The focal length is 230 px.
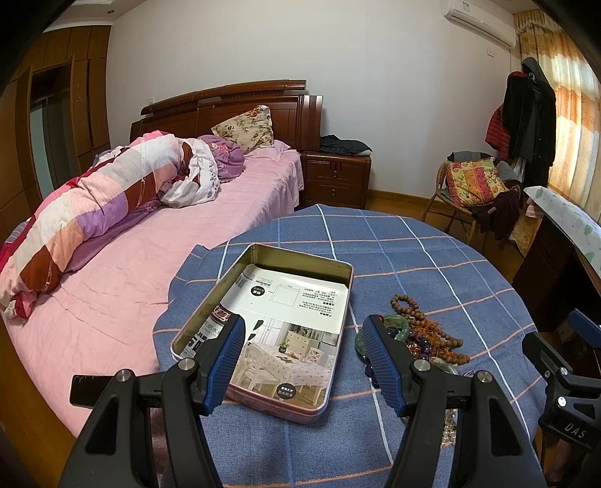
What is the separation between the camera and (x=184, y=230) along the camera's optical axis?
0.726 meters

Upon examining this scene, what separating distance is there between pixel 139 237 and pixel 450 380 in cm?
90.3

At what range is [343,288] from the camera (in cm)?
31.9

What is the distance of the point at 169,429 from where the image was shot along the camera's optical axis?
0.042 metres

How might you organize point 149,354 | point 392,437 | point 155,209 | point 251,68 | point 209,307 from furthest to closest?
point 251,68 → point 155,209 → point 149,354 → point 209,307 → point 392,437

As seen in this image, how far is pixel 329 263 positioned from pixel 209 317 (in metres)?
0.170

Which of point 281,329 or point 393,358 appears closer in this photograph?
point 393,358

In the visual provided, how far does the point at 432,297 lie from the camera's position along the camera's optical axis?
31.6cm

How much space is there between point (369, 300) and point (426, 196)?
2212mm

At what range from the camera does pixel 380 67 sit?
139.0cm

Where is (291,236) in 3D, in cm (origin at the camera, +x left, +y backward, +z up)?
(2.1, -41.8, 4.1)

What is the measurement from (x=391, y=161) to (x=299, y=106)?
3.201 ft

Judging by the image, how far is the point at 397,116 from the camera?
1.652 meters

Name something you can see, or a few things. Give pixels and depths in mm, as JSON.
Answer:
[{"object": "wooden beads", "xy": [409, 306], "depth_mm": 300}, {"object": "open tin", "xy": [210, 300], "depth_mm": 249}, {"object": "round table", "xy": [413, 255], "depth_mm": 394}, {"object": "printed leaflet", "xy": [297, 300], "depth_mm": 307}]

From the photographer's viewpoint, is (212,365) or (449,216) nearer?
(212,365)

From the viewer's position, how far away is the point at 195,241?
675 millimetres

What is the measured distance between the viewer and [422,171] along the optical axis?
191.5 cm

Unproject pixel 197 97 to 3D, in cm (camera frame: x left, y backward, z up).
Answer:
(97.0, -158.5, 149.8)
